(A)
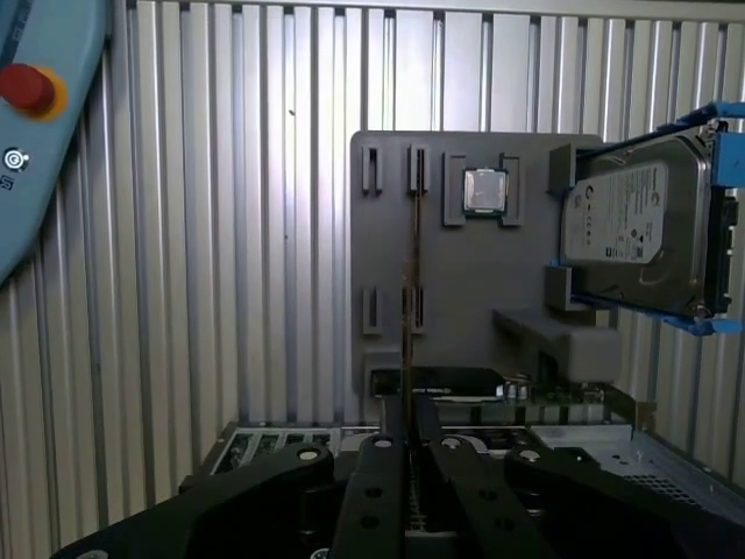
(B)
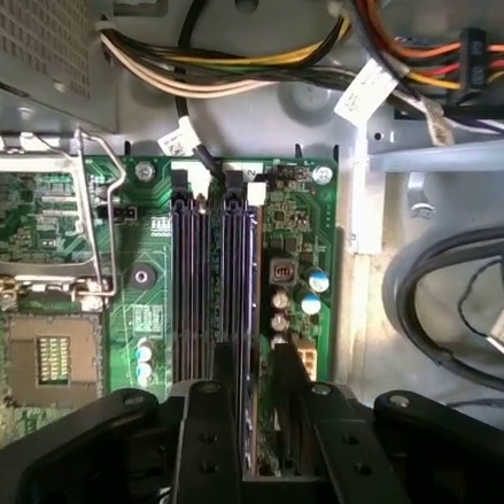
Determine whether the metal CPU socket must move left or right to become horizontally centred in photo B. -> Right
